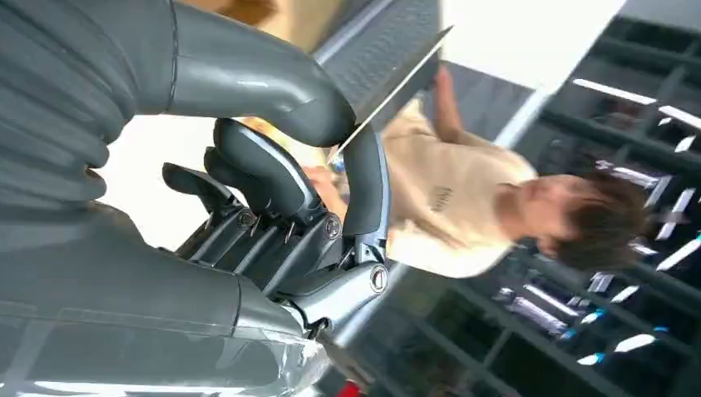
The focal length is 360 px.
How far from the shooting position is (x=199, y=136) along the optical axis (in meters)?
0.48

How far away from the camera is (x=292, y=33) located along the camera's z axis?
19.64 inches

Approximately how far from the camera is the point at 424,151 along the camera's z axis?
3.238 feet

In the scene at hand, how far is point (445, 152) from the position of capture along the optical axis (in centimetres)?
96.8

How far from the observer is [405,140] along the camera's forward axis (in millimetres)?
1018

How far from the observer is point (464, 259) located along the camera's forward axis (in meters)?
0.90

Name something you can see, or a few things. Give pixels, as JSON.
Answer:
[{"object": "person", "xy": [464, 199]}]

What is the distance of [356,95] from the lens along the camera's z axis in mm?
687

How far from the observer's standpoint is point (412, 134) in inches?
40.31
